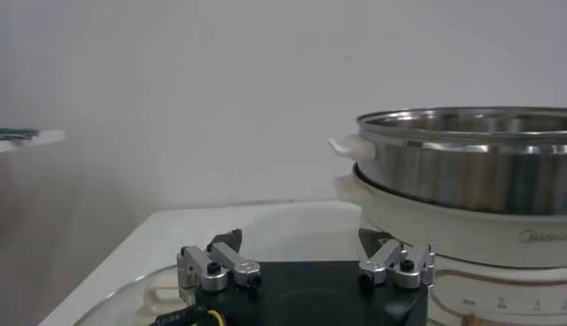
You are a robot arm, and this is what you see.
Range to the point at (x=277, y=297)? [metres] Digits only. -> 0.15
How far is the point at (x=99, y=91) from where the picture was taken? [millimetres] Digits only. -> 606
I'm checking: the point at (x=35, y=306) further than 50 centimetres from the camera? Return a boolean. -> true
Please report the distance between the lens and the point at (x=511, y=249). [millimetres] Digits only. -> 259
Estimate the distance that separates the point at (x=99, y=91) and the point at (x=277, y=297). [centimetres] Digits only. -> 64
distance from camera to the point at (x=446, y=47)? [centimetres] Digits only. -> 62
